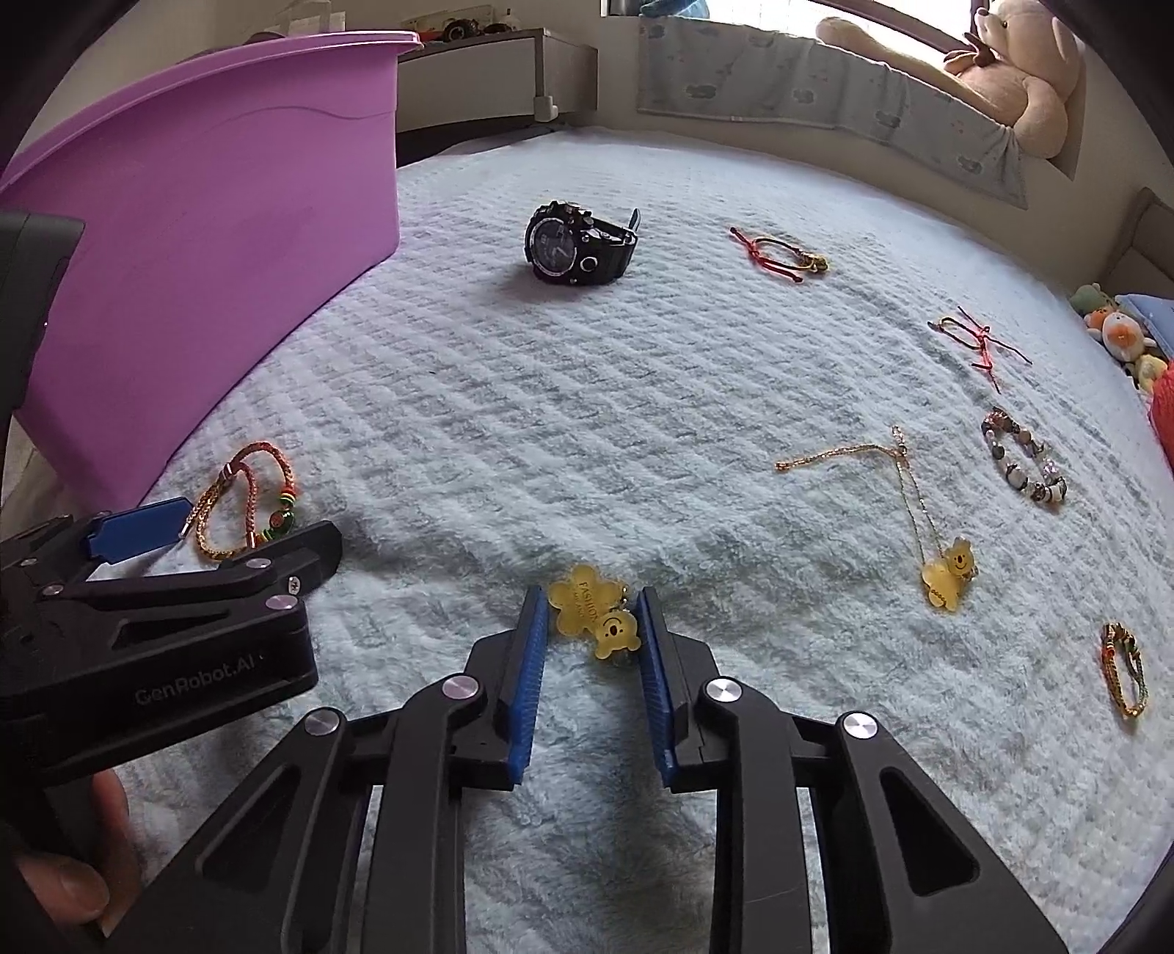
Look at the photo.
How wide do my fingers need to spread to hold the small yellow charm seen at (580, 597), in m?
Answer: 0.016m
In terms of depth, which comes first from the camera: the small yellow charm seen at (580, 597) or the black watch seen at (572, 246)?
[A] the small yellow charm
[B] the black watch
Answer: A
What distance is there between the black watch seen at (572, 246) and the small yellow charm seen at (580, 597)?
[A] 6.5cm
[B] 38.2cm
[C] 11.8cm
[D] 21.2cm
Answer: D
